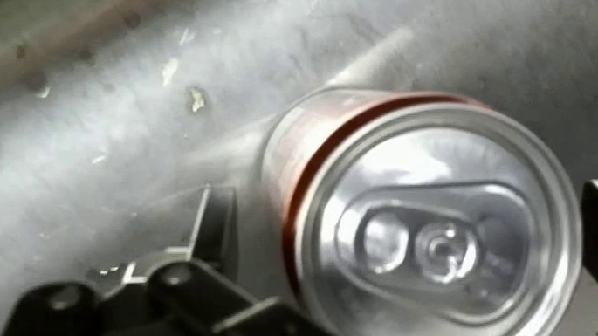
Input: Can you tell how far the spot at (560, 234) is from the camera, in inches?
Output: Roughly 5.2 inches from the viewpoint.
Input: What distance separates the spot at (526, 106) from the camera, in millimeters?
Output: Maybe 219 millimeters.
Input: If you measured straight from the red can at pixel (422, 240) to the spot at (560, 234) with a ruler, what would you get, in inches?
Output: About 1.1 inches.
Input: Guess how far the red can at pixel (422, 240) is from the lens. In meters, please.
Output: I'd say 0.131 meters.
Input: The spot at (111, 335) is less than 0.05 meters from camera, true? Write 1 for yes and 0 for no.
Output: 0
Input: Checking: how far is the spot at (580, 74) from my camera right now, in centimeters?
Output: Looks like 21.9 centimeters.
